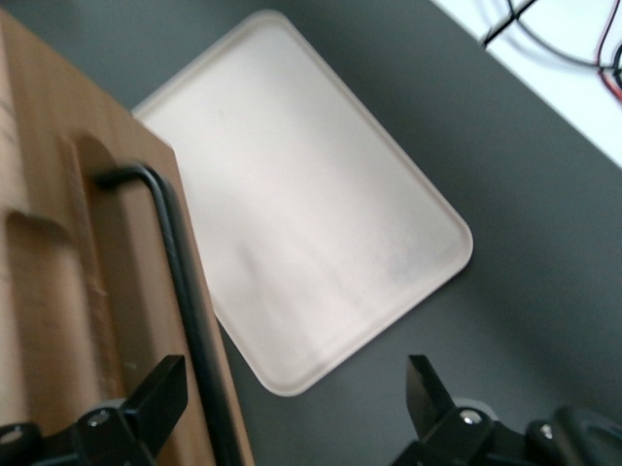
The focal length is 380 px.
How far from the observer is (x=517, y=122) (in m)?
0.413

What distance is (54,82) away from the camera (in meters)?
0.191

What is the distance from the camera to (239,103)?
1.516 ft

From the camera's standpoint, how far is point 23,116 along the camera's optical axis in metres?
0.164

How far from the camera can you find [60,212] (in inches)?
6.53

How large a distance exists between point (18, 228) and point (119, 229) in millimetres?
50

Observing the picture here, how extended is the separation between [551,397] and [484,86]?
1.110 ft

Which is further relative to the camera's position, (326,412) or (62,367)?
(326,412)

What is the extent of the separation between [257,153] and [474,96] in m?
0.260

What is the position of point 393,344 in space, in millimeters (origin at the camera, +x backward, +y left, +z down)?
(-396, -82, 117)

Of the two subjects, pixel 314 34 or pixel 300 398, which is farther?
pixel 314 34

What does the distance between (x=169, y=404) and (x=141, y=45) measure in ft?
1.693

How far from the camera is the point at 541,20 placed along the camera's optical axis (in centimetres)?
42.9

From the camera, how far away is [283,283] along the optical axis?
0.421 metres

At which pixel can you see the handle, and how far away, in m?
[181, 262], 0.197 m

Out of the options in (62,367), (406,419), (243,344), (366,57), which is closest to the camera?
(62,367)

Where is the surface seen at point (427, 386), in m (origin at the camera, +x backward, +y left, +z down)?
(-0.113, -0.034, 0.047)

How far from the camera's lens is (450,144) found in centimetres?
42.0
